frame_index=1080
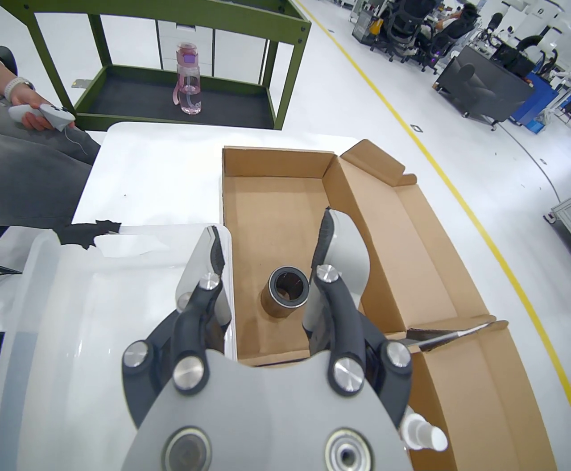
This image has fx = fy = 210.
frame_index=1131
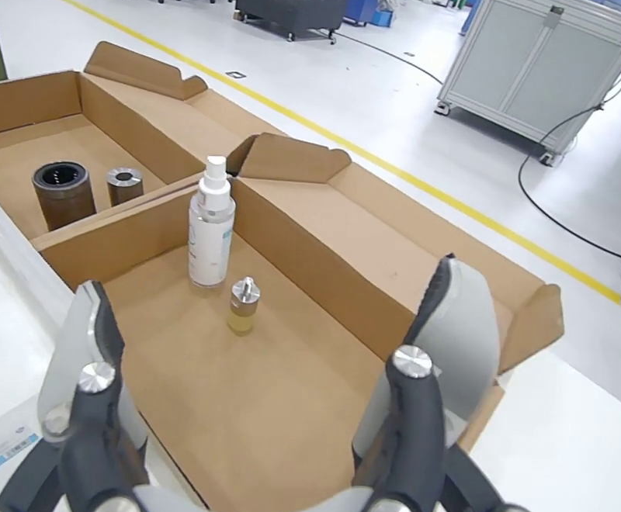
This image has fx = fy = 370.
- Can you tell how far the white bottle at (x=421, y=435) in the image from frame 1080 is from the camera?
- Somewhere near 0.15 m.
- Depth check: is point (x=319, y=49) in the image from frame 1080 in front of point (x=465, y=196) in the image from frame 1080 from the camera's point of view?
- no
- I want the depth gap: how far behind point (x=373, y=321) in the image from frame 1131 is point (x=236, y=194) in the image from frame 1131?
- About 0.06 m.
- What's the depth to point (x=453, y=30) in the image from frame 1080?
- Approximately 3.06 m.
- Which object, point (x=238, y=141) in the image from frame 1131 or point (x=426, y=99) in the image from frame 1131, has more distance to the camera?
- Point (x=426, y=99) in the image from frame 1131 lies farther out.
